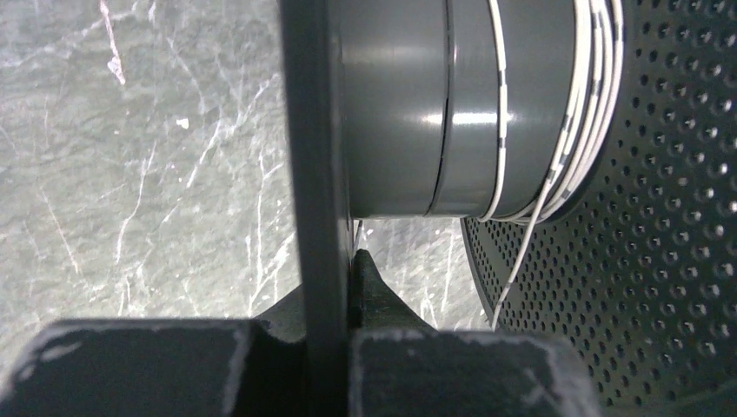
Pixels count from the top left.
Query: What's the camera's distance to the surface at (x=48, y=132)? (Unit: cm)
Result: 35.6 centimetres
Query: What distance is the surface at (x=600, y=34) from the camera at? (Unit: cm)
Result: 8.3 centimetres
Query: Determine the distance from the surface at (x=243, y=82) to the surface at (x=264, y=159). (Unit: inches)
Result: 3.6 inches
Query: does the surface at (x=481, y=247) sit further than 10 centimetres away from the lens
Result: yes
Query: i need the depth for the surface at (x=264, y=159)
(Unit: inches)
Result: 17.6 inches
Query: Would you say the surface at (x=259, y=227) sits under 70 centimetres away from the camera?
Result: yes
